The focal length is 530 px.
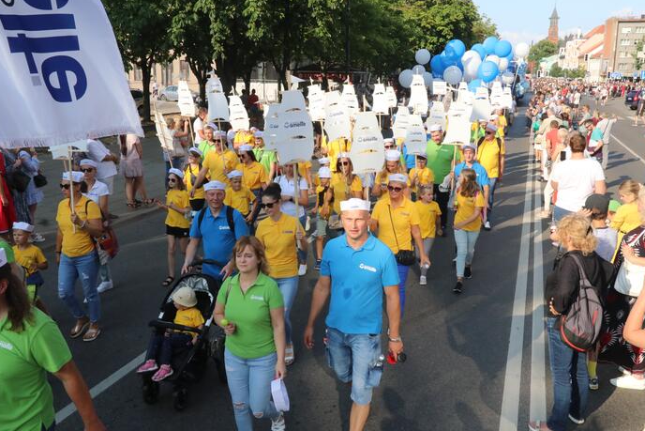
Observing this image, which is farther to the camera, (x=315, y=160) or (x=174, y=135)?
(x=315, y=160)

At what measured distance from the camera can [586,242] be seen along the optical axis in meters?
3.72

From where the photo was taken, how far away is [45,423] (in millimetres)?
2579

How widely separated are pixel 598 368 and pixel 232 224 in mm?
3761

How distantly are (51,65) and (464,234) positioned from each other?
536 cm

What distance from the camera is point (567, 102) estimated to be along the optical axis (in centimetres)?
2883

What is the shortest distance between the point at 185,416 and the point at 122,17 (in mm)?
18609

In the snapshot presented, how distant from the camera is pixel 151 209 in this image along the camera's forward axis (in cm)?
1154

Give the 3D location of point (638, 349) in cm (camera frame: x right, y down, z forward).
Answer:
(269, 114, 454)

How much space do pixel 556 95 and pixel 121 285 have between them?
26779 mm

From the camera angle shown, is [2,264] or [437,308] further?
[437,308]

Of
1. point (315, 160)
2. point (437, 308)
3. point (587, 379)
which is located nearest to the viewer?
point (587, 379)

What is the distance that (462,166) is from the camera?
8644 millimetres

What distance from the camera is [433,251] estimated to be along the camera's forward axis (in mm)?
8762

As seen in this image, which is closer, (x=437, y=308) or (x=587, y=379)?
(x=587, y=379)

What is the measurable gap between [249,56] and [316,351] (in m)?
21.6

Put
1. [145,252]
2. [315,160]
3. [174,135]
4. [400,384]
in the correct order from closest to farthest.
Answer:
[400,384], [145,252], [174,135], [315,160]

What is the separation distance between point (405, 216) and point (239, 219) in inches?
66.8

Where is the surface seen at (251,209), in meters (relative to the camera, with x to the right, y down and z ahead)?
(-1.07, -0.09, 8.04)

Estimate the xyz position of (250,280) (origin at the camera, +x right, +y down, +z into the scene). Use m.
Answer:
(-0.49, 0.44, 3.65)

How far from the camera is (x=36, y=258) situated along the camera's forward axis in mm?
5440

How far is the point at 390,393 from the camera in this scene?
464 centimetres

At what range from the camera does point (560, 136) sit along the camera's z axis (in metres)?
12.5
